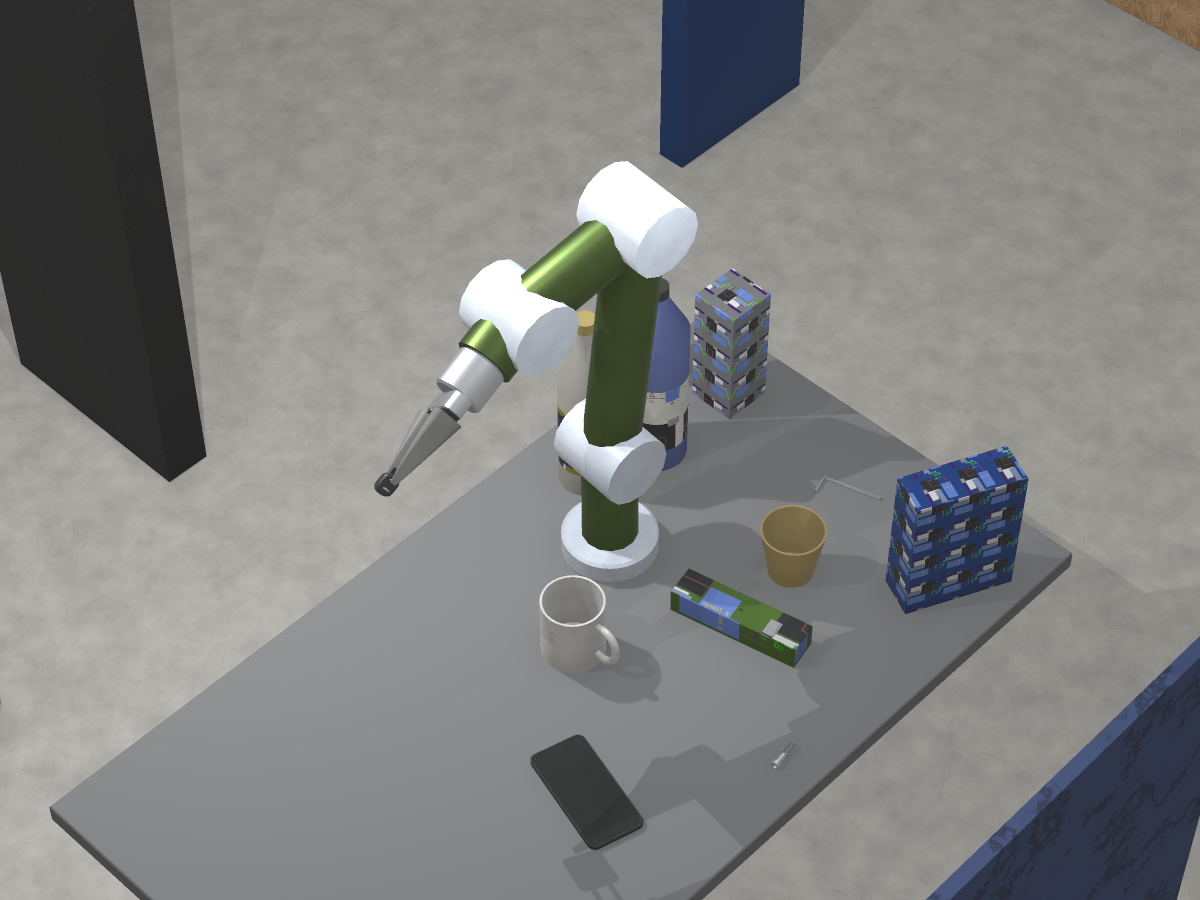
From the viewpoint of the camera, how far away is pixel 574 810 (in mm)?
3372

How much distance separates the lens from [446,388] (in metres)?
3.26

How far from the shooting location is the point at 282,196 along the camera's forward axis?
16.839 ft

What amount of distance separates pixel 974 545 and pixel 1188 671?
32.2 cm

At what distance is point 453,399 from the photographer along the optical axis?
10.566 feet

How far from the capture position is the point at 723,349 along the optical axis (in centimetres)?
373.9

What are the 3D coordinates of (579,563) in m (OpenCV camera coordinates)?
(-0.027, 0.149, 3.617)

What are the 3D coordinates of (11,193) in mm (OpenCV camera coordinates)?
(-952, -415, 4452)

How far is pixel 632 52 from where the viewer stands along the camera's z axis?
5.41 m

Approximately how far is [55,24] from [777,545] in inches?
51.84

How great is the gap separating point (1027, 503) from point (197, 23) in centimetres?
198.2

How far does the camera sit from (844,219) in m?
5.09

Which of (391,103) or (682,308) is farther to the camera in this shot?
(391,103)

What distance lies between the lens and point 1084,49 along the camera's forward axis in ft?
17.77

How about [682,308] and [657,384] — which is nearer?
[657,384]

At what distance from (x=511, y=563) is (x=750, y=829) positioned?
1.709ft

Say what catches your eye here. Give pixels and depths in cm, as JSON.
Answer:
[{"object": "box", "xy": [741, 617], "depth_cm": 353.8}]
